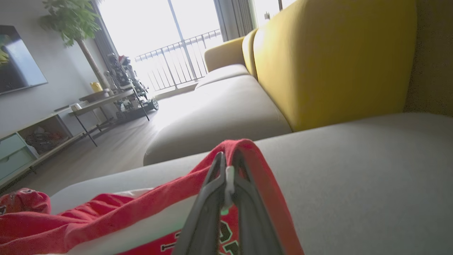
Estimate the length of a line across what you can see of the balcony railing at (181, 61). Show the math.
Physical size: about 80.0 cm
Endpoints: (175, 43), (189, 84)
Apparent size = sqrt((189 - 175)^2 + (84 - 43)^2) = 43 px
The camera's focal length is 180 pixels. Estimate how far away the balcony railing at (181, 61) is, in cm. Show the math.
Distance = focal length * physical size / apparent size = 180 * 80.0 / 43 = 334.9 cm
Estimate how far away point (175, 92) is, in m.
3.526
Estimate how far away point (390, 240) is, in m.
0.169
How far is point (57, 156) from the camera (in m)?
2.195
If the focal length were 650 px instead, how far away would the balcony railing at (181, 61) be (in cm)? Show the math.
Distance = focal length * physical size / apparent size = 650 * 80.0 / 43 = 1209.3 cm
